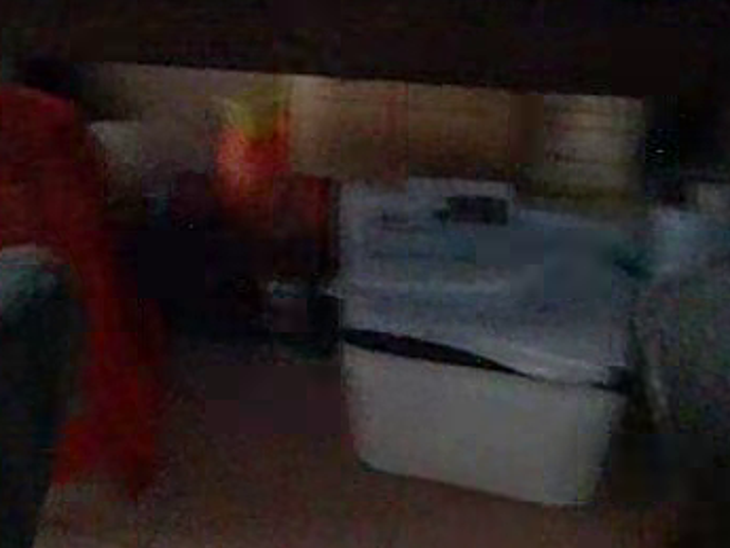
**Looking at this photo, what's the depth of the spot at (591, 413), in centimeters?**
around 95.4 cm

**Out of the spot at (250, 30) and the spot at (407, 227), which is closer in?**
the spot at (250, 30)

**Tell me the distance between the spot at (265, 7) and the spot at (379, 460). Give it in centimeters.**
around 66.6 cm

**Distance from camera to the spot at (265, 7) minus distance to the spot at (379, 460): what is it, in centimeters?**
around -51.1 cm

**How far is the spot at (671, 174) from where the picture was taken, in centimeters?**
around 110.9 cm

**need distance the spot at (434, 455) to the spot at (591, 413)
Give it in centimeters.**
around 20.5 cm

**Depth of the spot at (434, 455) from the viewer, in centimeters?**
around 106.3 cm

